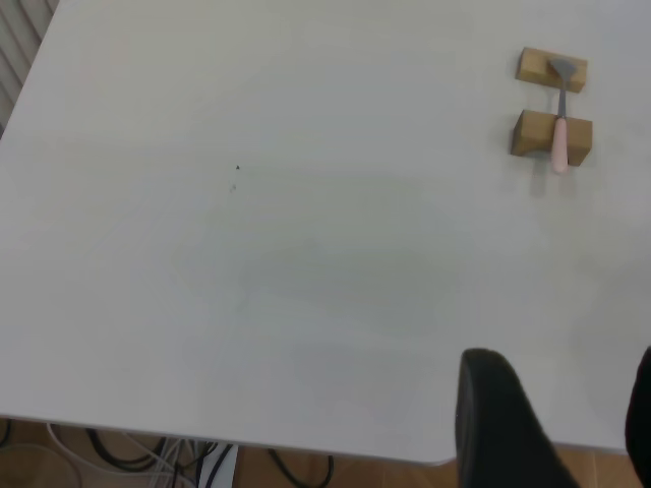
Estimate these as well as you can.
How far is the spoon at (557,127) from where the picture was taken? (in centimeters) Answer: 53.4 cm
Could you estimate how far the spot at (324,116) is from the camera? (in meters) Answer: 0.577 m
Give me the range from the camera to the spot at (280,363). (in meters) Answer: 0.472 m
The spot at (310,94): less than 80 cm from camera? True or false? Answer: true
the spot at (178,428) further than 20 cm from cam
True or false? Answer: true
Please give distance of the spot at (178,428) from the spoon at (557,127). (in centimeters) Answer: 39.1 cm
